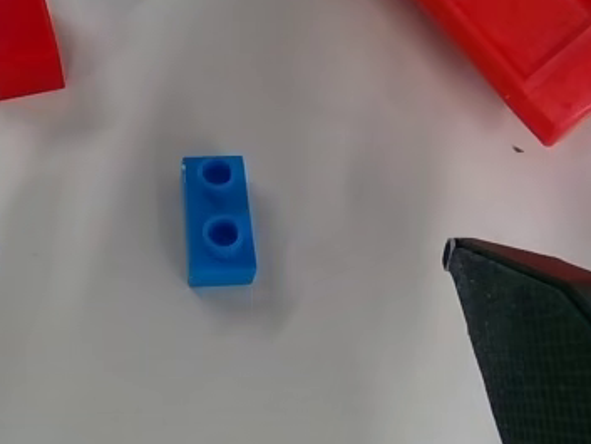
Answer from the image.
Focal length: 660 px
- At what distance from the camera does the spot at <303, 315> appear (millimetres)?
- It's 170 millimetres away.
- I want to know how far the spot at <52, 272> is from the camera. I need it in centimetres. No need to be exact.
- I'd estimate 16 centimetres.
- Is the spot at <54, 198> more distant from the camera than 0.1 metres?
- yes
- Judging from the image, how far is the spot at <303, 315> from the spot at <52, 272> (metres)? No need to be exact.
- Close to 0.06 metres.
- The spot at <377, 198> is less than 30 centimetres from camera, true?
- yes
